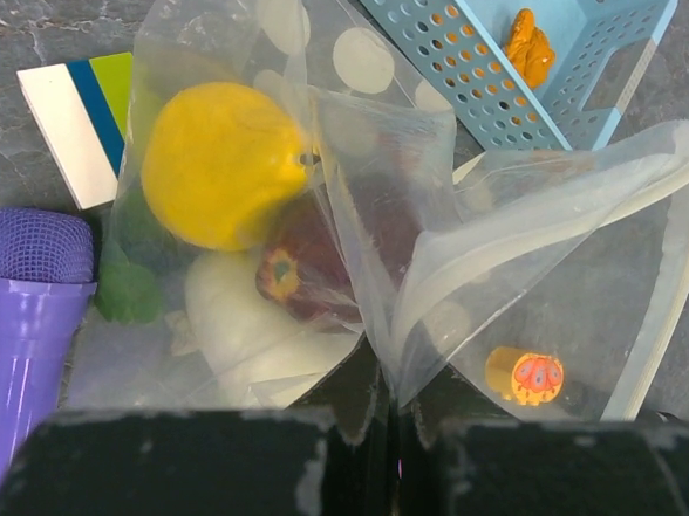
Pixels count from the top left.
closest between the spot at (x=2, y=258) and the spot at (x=249, y=54): the spot at (x=2, y=258)
range the spot at (x=2, y=258) to the spot at (x=216, y=57): 15 centimetres
depth of the spot at (x=216, y=57): 29 centimetres
true distance the spot at (x=74, y=394) to the spot at (x=249, y=54): 20 centimetres
the spot at (x=115, y=283) range from camera: 28 centimetres
